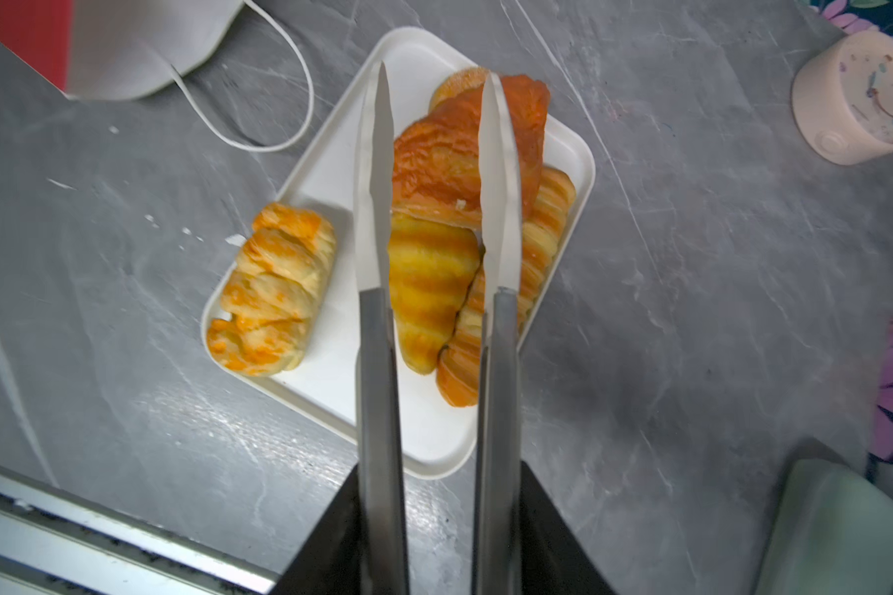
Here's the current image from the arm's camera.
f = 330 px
Comparing the white tray seen at column 430, row 443 and the yellow croissant seen at column 430, row 278, the object at the greater distance from the gripper's fingertips is the white tray.
Toward the orange-brown croissant seen at column 455, row 154, the yellow croissant seen at column 430, row 278 must move in the image in this vertical direction: up.
Shifting the ridged loaf seen at column 543, row 232 onto where the white tray seen at column 430, row 443 is means going, along the camera's axes, 3.5 inches to the left, 6.1 inches down and 0.1 inches back.
The gripper is, relative to the orange-brown croissant seen at column 455, row 154 in this image, on the left.
